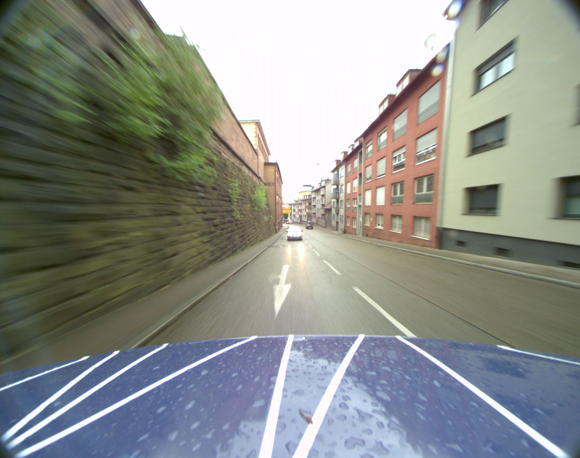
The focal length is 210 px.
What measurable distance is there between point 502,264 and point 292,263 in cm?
857

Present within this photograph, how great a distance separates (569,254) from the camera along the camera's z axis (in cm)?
648

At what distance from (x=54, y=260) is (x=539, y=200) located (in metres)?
12.8

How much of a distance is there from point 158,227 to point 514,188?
40.7 ft

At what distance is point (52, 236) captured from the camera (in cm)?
308

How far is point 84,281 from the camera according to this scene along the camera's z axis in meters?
3.32

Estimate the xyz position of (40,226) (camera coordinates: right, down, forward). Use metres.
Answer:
(-3.43, -0.04, 2.90)

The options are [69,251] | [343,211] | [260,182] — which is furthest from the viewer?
[343,211]

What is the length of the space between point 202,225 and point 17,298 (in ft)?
18.4

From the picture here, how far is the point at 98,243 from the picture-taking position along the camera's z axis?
12.2 feet

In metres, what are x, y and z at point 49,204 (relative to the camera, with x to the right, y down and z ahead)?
(-3.54, -0.35, 3.11)

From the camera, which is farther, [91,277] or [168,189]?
[168,189]

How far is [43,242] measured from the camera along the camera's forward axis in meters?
2.91

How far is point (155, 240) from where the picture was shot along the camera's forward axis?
17.1ft

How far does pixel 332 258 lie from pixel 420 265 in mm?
4000

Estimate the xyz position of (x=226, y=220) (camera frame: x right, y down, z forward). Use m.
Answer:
(-3.39, -0.47, 11.17)

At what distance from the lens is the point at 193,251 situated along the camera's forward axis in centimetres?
696

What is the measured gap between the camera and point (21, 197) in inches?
109

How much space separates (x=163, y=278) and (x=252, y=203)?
15097mm

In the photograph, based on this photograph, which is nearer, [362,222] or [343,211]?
[362,222]

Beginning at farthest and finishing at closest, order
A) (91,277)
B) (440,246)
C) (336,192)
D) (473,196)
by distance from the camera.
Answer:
(336,192)
(440,246)
(473,196)
(91,277)

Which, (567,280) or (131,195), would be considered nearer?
(131,195)

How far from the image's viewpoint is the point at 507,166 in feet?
27.2
